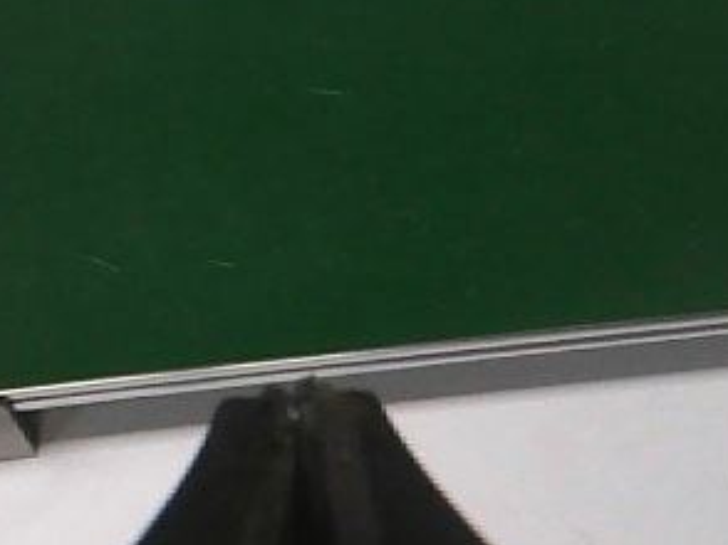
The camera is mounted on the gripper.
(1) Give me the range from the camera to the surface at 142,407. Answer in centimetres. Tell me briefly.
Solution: Somewhere near 39.1 cm.
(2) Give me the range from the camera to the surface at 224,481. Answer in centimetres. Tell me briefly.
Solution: Somewhere near 10.1 cm.
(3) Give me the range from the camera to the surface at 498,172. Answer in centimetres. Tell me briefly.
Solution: Somewhere near 35.5 cm.
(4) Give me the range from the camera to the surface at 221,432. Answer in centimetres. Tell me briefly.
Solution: Somewhere near 11.2 cm.
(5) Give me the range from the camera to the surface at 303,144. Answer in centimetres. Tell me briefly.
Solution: Somewhere near 35.1 cm.
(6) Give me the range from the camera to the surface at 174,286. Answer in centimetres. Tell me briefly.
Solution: Somewhere near 33.3 cm.
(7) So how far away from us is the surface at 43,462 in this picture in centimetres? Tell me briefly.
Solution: 38.2 cm, roughly.
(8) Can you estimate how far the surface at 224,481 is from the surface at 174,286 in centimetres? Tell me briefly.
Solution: 23.6 cm or so.
